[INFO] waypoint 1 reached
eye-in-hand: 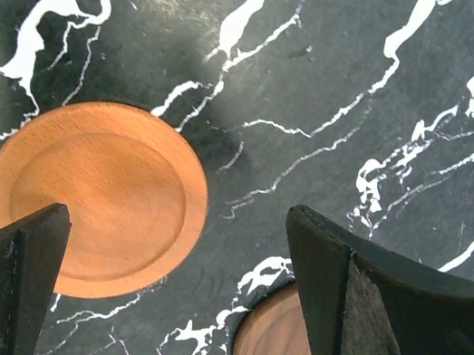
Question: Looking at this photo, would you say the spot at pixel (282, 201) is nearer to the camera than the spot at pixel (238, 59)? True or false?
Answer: false

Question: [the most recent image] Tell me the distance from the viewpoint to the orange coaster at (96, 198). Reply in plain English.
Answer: The z-distance from the camera to the orange coaster at (96, 198) is 15.5 cm.

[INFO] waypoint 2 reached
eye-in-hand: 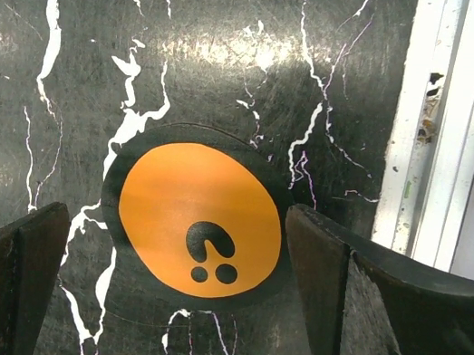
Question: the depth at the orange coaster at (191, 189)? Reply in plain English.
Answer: Measured from the camera, the orange coaster at (191, 189) is 17.0 cm away.

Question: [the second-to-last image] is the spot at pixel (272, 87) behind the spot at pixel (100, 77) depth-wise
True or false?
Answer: true

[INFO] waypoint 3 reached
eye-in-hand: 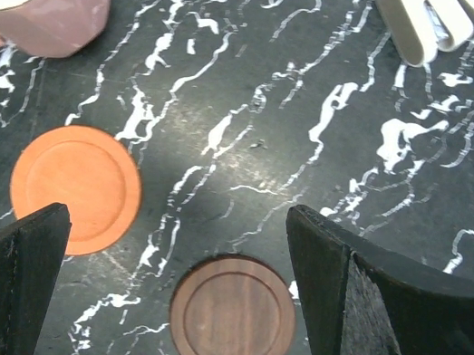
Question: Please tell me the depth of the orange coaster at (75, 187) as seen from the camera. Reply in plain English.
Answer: The picture puts the orange coaster at (75, 187) at a depth of 26.2 cm.

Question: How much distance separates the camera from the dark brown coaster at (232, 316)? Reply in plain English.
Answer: Looking through the camera, the dark brown coaster at (232, 316) is about 28.1 cm away.

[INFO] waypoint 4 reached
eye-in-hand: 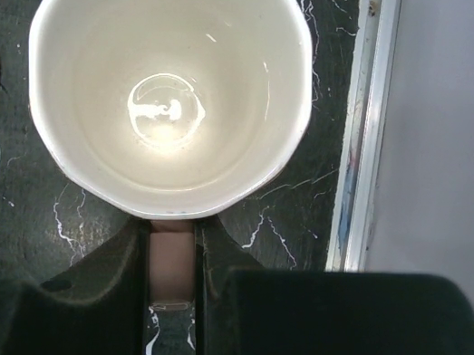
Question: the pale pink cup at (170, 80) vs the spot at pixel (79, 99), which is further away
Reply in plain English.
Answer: Looking at the pale pink cup at (170, 80) and the spot at pixel (79, 99), the one further back is the pale pink cup at (170, 80).

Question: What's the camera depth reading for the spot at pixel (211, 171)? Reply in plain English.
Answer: The camera is separated from the spot at pixel (211, 171) by 12.8 cm.

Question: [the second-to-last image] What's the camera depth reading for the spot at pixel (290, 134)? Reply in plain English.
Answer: Looking through the camera, the spot at pixel (290, 134) is about 28.9 cm away.

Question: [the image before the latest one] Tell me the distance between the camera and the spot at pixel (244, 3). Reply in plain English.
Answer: Looking through the camera, the spot at pixel (244, 3) is about 28.1 cm away.

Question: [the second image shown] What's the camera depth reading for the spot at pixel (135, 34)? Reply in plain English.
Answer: The scene depth at the spot at pixel (135, 34) is 16.0 cm.

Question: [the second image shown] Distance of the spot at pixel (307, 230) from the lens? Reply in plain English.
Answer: The spot at pixel (307, 230) appears at a camera distance of 12.8 cm.

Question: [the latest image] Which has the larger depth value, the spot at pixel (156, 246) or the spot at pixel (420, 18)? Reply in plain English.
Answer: Looking at the spot at pixel (156, 246) and the spot at pixel (420, 18), the one further back is the spot at pixel (420, 18).

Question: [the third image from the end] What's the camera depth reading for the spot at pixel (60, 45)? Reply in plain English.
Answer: The estimated depth of the spot at pixel (60, 45) from the camera is 16.4 cm.

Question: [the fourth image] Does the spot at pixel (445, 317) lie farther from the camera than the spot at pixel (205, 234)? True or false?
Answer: false

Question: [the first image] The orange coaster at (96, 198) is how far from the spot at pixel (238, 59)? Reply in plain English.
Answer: The vector from the spot at pixel (238, 59) to the orange coaster at (96, 198) has a length of 8.0 cm.

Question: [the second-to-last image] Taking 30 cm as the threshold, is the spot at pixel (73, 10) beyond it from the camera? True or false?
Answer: false

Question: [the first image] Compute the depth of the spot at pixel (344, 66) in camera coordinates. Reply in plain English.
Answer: The distance from the camera to the spot at pixel (344, 66) is 17.0 cm.

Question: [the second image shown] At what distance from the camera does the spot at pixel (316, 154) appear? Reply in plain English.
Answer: Measured from the camera, the spot at pixel (316, 154) is 16.3 cm away.

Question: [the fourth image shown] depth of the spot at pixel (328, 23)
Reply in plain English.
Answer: The spot at pixel (328, 23) has a depth from the camera of 24.9 cm.

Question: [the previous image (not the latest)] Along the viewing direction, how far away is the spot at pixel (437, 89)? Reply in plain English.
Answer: Measured from the camera, the spot at pixel (437, 89) is 30.4 cm away.

